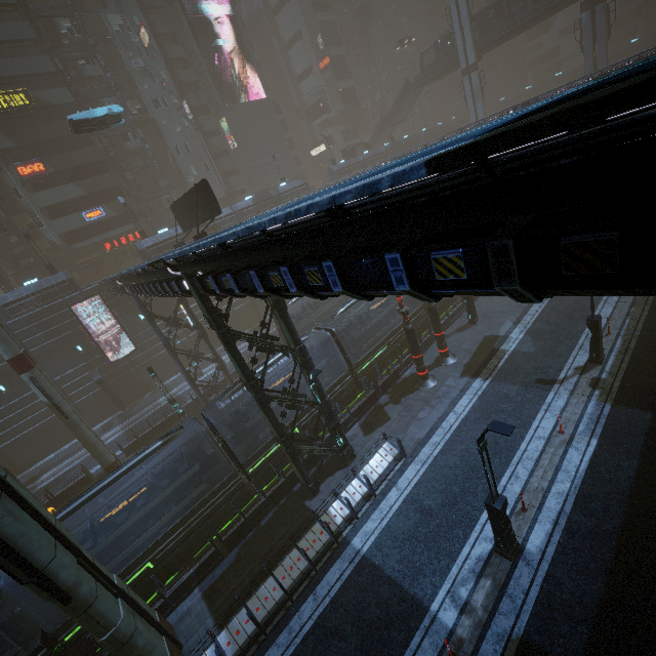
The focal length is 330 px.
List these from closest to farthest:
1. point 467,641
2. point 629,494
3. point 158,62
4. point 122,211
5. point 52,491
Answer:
point 467,641 < point 629,494 < point 52,491 < point 122,211 < point 158,62

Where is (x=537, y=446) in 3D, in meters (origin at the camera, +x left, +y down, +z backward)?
(-8.56, 4.83, -13.39)

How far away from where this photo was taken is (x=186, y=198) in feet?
70.3

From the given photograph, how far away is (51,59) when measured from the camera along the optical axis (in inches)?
1481

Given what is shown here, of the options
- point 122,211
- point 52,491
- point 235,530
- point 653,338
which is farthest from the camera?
point 122,211

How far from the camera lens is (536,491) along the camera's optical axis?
467 inches

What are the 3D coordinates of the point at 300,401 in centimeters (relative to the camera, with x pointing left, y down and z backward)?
(119, 321, -1438)

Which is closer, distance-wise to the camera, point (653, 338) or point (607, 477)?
point (607, 477)

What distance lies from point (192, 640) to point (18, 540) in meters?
7.69

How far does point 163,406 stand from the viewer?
30531 millimetres

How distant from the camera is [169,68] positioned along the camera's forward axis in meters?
47.6

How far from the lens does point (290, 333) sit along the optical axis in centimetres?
1396

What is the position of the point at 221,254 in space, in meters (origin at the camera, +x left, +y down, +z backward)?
(2.48, -1.71, -7.66)

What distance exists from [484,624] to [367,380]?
12.2 metres

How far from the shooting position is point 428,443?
1554 cm

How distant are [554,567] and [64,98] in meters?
55.1

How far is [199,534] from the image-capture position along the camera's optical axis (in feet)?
49.0

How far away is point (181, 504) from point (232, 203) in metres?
49.0

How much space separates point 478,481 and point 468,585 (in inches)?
148

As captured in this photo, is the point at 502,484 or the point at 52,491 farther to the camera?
the point at 52,491

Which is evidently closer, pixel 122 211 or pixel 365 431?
pixel 365 431

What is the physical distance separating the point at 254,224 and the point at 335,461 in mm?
14514

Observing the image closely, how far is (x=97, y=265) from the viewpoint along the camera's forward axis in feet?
137
